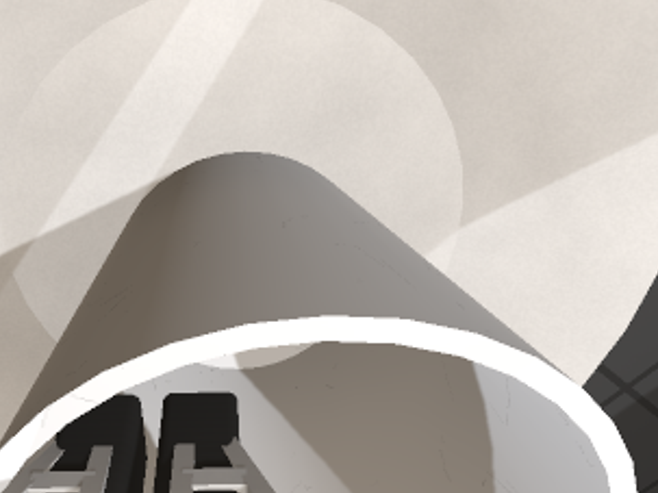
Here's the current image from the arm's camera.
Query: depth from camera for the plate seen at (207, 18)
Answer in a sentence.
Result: Its depth is about 127 millimetres.
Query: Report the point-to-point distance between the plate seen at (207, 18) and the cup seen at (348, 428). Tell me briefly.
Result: Straight line: 94 millimetres.
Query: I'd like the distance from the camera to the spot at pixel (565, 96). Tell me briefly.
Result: 143 millimetres from the camera.
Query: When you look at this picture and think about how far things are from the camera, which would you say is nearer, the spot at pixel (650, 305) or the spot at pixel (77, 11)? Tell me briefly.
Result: Should be the spot at pixel (77, 11).
